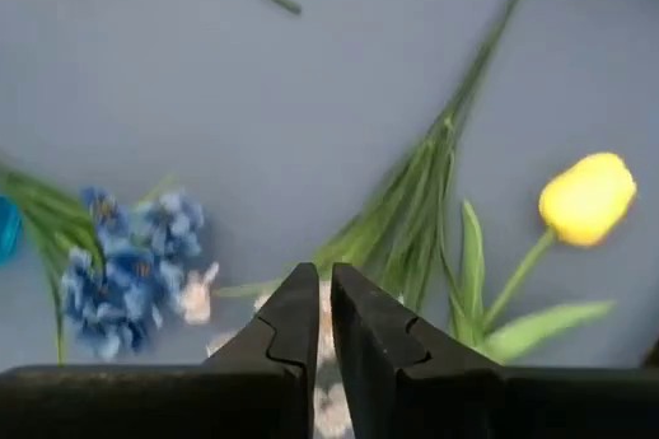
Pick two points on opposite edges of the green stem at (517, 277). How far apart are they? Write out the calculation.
Real size ≈ 6.8 cm
Edges: (483, 324), (553, 230)
Size in pixels = √((553 − 483)² + (324 − 230)²) = 117 px
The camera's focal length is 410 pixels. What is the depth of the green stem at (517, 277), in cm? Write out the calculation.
Depth = focal length × real size / size in pixels = 410 × 6.8 / 117 = 23.8 cm
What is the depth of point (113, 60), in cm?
30.6
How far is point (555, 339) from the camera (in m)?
0.229
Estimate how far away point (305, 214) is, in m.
0.264
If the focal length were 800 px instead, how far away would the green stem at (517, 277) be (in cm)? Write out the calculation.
Depth = focal length × real size / size in pixels = 800 × 6.8 / 117 = 46.5 cm
